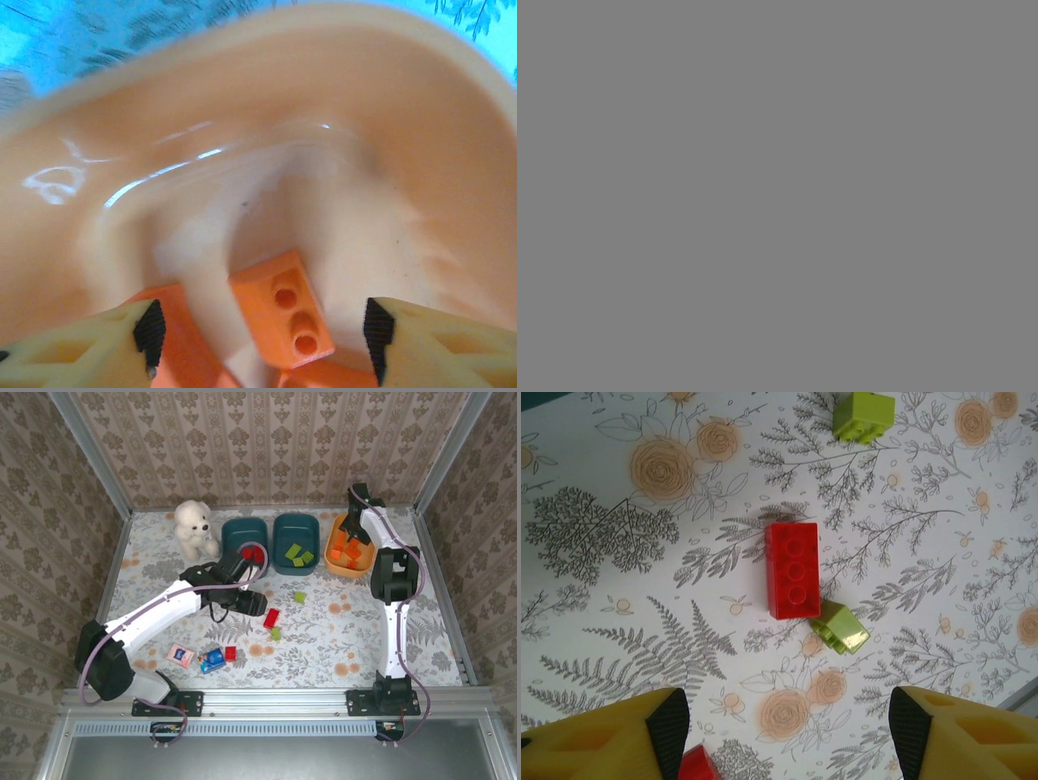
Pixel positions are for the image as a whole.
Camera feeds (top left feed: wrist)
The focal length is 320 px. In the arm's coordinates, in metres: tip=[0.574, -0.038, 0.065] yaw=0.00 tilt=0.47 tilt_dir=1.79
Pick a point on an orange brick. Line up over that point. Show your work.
Orange brick: at (283, 310)
Where the gripper would land: (269, 297)
Error right in the picture ≈ 0.005 m
Error up in the picture ≈ -0.004 m
Picture right, in the arm's axes = (cos(yaw), sin(yaw)) = (cos(0.00), sin(0.00)) = (1.000, 0.000)
Picture up, in the arm's axes = (-sin(yaw), cos(yaw)) = (0.000, 1.000)
Move = error right * picture right + error up * picture up = 0.005 * (1.000, 0.000) + (-0.004) * (0.000, 1.000) = (0.005, -0.004) m
Target = tip + move = (0.574, -0.038) + (0.005, -0.004) = (0.579, -0.042) m
Length of the move = sqrt(0.005^2 + (-0.004)^2) = 0.006 m
Lined up before moving (within 0.02 m)? 0.006 < 0.02, so yes
